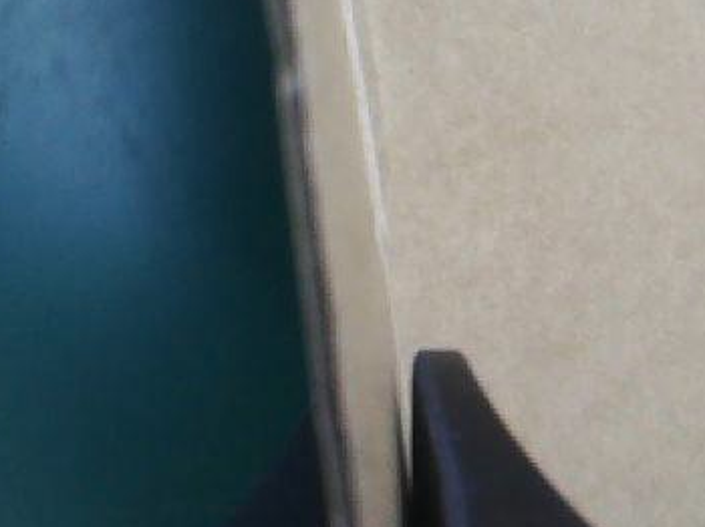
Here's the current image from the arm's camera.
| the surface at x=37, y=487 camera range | 10in |
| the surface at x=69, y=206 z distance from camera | 10in |
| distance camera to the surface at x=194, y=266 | 10in |
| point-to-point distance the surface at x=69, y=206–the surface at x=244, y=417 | 3in |
